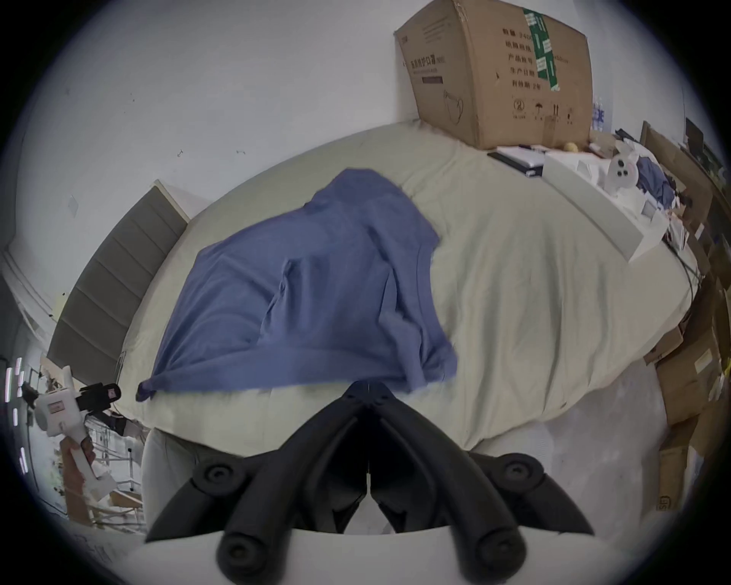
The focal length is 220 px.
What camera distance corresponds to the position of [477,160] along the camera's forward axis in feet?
1.41

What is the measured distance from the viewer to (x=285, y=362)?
25.8 cm

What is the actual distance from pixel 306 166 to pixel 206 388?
2.612ft

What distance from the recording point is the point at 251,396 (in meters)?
0.25

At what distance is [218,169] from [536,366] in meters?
1.46

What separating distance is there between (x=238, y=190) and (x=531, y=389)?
1.28 metres

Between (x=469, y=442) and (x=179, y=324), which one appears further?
(x=179, y=324)

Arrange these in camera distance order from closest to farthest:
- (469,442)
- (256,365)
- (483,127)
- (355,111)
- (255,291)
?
(469,442), (256,365), (255,291), (483,127), (355,111)

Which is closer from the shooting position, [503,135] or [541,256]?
[541,256]

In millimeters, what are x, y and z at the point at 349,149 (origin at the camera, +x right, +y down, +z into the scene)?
(-60, -550, 713)

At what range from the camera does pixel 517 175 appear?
0.36 m

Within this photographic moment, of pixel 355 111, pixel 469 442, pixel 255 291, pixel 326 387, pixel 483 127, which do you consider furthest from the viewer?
pixel 355 111

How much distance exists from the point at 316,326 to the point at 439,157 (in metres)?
0.53

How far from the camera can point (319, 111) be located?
2.580ft

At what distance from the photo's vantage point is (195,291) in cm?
45.1

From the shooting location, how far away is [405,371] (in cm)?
20.7

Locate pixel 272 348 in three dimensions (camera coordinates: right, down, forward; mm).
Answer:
(-128, 75, 274)

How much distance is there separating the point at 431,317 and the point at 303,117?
110.8 cm

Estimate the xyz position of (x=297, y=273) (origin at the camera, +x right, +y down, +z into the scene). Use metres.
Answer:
(-0.109, -0.031, 0.337)

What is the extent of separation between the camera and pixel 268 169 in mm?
954

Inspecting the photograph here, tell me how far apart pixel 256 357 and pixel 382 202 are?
34.3 cm

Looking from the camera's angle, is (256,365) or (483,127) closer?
(256,365)

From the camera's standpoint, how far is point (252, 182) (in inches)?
35.54
